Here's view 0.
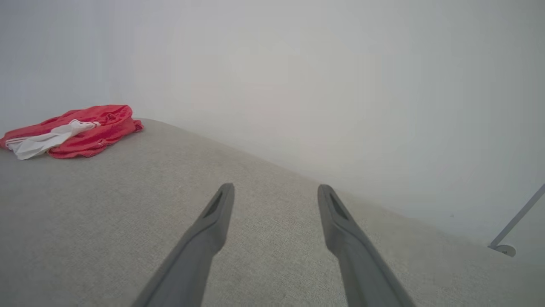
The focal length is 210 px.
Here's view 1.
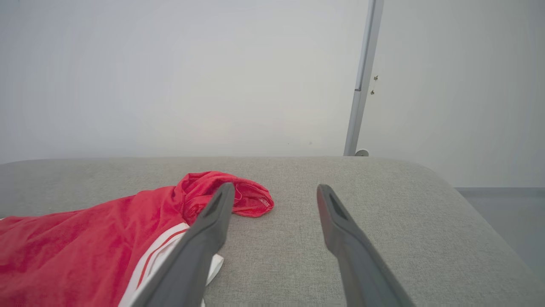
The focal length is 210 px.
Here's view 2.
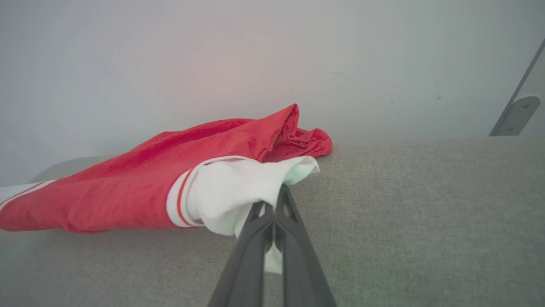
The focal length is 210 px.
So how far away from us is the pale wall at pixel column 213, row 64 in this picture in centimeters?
Estimated at 35.1 centimetres.
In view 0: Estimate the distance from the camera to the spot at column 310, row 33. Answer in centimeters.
It's roughly 46.1 centimetres from the lens.
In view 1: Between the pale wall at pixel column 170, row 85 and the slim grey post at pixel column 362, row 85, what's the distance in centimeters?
Roughly 51.2 centimetres in a straight line.
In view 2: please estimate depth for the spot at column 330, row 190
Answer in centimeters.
The camera is 22.3 centimetres from the spot at column 330, row 190.
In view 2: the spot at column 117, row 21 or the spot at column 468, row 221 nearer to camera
The spot at column 468, row 221 is in front.
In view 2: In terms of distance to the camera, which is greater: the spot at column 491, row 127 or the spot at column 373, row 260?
The more distant is the spot at column 491, row 127.
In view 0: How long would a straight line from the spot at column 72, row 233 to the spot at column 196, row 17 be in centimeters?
About 55.6 centimetres apart.
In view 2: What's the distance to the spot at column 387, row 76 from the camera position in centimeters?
Maybe 32.3 centimetres.
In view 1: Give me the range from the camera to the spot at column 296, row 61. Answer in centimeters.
Depth: 52.3 centimetres.
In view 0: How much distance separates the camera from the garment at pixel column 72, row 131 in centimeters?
Its depth is about 38.9 centimetres.
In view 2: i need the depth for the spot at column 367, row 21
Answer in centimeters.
27.5 centimetres.
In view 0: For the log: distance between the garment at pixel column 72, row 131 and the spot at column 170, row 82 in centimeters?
Looks like 35.0 centimetres.
